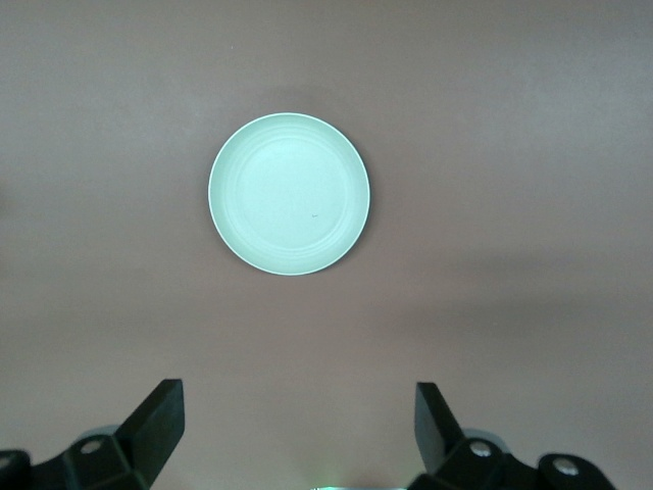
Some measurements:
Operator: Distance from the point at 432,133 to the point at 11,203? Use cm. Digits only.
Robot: 63.4
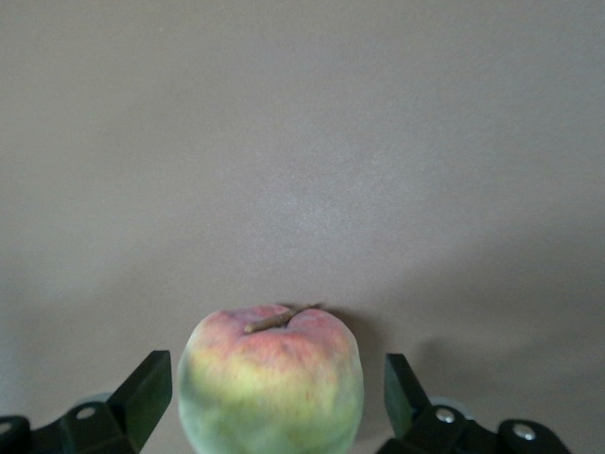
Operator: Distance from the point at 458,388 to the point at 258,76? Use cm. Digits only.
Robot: 19.5
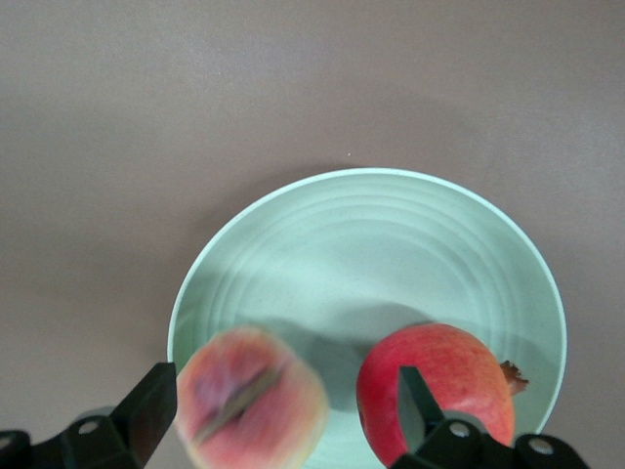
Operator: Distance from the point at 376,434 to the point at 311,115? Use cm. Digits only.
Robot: 16.7
